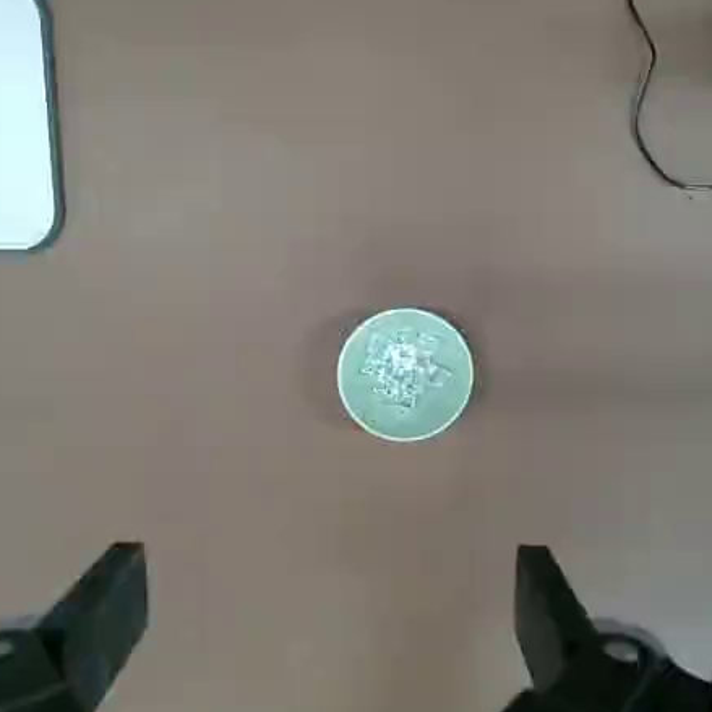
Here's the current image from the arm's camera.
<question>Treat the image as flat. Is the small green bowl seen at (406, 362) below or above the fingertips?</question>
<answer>above</answer>
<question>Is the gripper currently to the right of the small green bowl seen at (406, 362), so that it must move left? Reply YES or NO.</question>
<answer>NO</answer>
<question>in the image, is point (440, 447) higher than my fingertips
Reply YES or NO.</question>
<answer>YES</answer>
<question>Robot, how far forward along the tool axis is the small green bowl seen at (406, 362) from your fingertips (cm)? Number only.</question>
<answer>42.0</answer>
